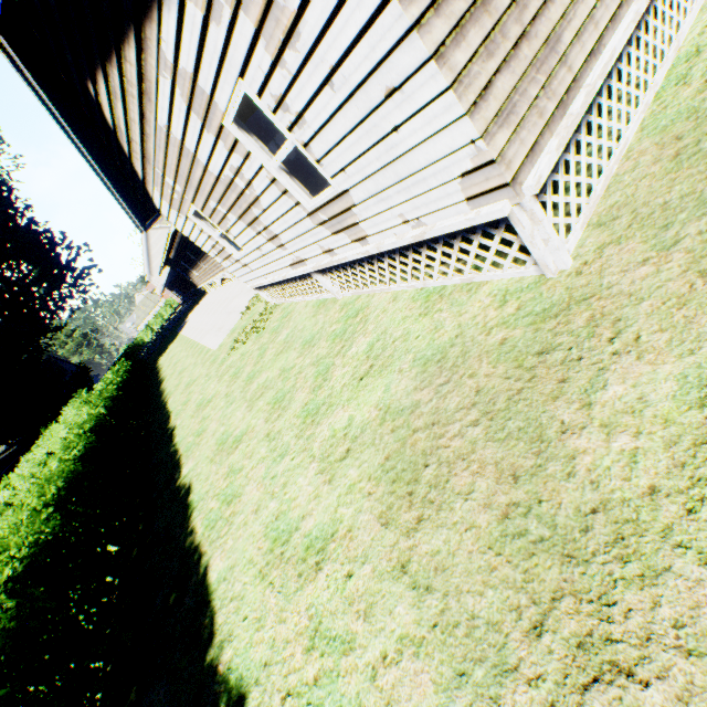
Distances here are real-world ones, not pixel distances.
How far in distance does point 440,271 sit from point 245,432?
496 cm

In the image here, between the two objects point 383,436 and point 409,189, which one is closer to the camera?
point 409,189

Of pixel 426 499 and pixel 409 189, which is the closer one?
pixel 426 499

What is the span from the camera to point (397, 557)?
10.3 ft

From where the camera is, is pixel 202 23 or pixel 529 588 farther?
pixel 202 23

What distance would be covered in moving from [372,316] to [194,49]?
4206mm

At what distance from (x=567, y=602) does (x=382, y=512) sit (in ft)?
5.69

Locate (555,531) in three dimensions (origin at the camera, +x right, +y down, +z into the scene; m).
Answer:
(1.38, 1.22, 2.41)

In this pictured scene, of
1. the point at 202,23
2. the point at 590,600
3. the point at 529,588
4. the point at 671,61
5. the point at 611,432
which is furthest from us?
the point at 671,61

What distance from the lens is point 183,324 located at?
1379 inches

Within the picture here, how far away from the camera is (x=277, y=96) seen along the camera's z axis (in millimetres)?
3822

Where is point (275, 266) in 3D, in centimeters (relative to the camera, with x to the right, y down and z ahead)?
(-192, -213, 870)

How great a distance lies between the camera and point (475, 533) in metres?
2.79

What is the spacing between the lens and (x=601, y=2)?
11.9ft

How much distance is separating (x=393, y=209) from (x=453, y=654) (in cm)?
429

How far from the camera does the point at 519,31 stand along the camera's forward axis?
10.0 ft

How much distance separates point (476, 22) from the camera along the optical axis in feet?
9.22

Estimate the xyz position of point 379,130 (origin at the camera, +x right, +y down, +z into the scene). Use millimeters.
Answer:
(254, -2176, 3455)

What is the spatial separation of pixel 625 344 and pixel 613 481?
114 cm

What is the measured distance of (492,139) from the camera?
3.01m

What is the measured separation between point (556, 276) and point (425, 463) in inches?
95.5

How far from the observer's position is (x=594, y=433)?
103 inches

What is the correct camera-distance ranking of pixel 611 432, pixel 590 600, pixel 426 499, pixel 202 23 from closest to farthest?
pixel 590 600 < pixel 611 432 < pixel 426 499 < pixel 202 23
